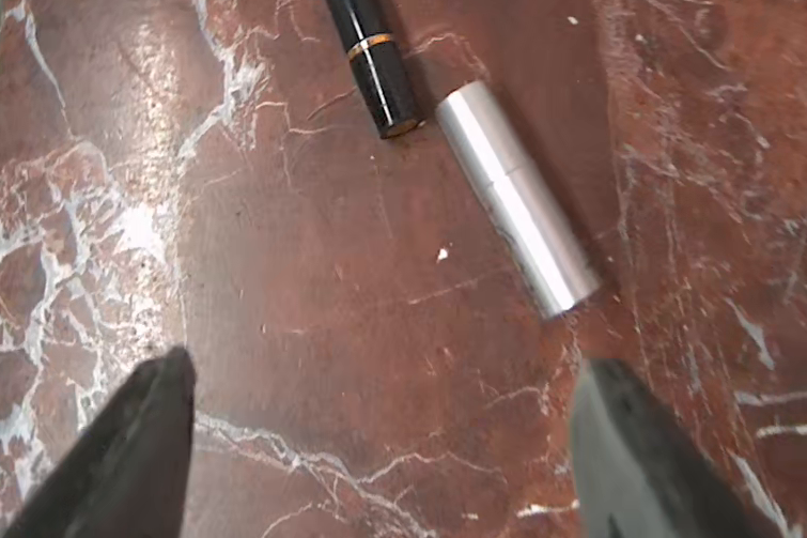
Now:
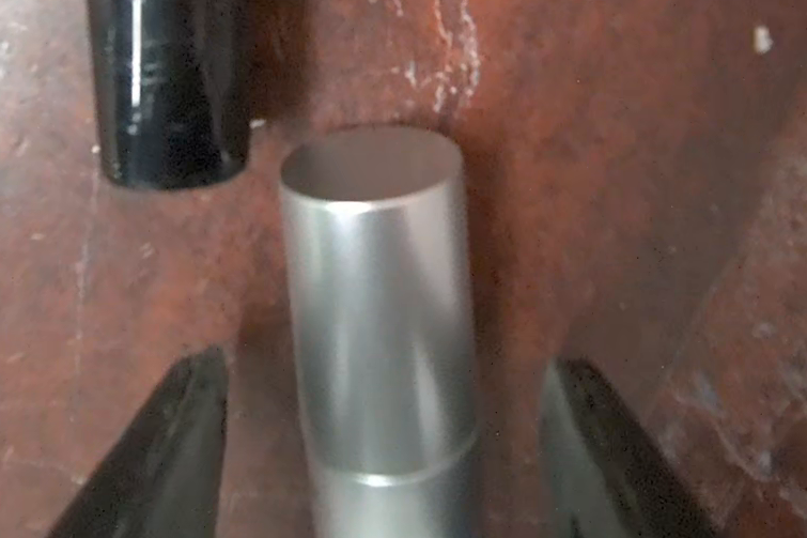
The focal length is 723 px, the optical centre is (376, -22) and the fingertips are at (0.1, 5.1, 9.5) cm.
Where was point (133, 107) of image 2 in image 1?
[381, 102]
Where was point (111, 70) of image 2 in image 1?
[373, 94]
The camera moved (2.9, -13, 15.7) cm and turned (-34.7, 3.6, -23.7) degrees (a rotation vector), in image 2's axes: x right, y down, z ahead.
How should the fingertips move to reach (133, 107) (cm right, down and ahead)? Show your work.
Same point in image 1: (381, 102)
Lens distortion: small
With the camera's turn undone = (381, 102) rotated by (34.7, -3.6, 23.7) degrees = (377, -365)
Shift in y = -365 - 107 = -472 px
Pixels from centre = -365 - (-22) = -343 px
Depth = (focal length × move down - pixels from centre × move ahead) / shift = (723 × (-13) - (-343) × 15.7) / (-472) = (-9399 - (-5385.1)) / (-472) = -4013.9 / (-472) = 8.5 cm
Right of the camera = (x - centre x) × depth / focal length = (133 - 376) × 8.5 / 723 = -2.9 cm
Down from the camera = (y - centre y) × depth / focal length = (107 - (-22)) × 8.5 / 723 = 1.5 cm
From the fingertips = (right, down, depth) - fingertips = (-2.9, 1.5, 8.5) - (0.1, 5.1, 9.5) = (-3.0, -3.6, -1.0) cm
Between the fingers? no
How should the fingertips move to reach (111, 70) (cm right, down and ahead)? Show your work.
Same point in image 1: (373, 94)
Lens distortion: small
With the camera's turn undone = (373, 94) rotated by (34.7, -3.6, 23.7) degrees = (372, -378)
Shift in y = -378 - 70 = -448 px
Pixels from centre = -378 - (-22) = -356 px
Depth = (focal length × move down - pixels from centre × move ahead) / shift = (723 × (-13) - (-356) × 15.7) / (-448) = (-9399 - (-5589.2)) / (-448) = -3809.8 / (-448) = 8.5 cm
Right of the camera = (x - centre x) × depth / focal length = (111 - 376) × 8.5 / 723 = -3.1 cm
Down from the camera = (y - centre y) × depth / focal length = (70 - (-22)) × 8.5 / 723 = 1.1 cm
From the fingertips = (right, down, depth) - fingertips = (-3.1, 1.1, 8.5) - (0.1, 5.1, 9.5) = (-3.2, -4.0, -1.0) cm
Between the fingers? no
